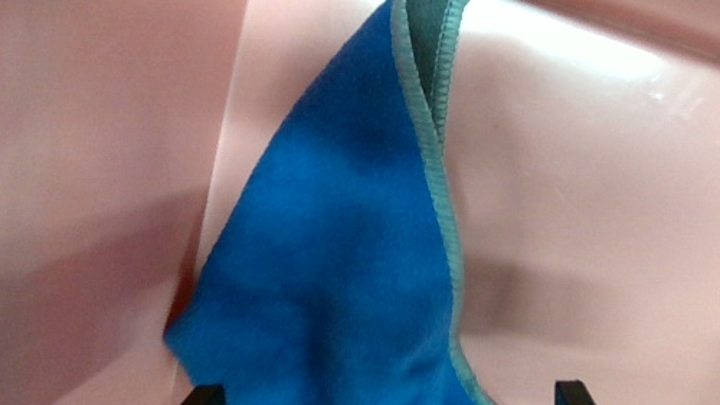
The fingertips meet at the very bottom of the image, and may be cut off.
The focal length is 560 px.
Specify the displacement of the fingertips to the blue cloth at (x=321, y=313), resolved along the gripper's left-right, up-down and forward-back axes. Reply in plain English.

1.0 in to the left, 0.5 in up and 1.2 in forward in the hand's frame.

